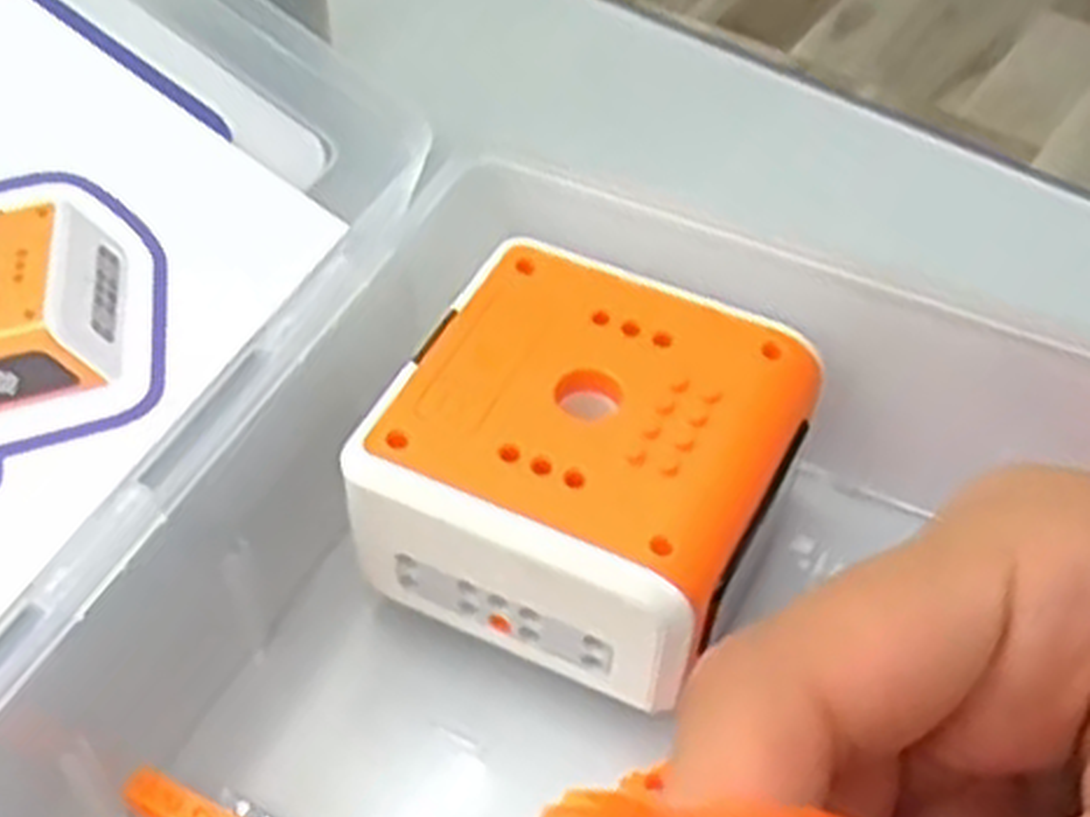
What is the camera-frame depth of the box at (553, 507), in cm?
32.7
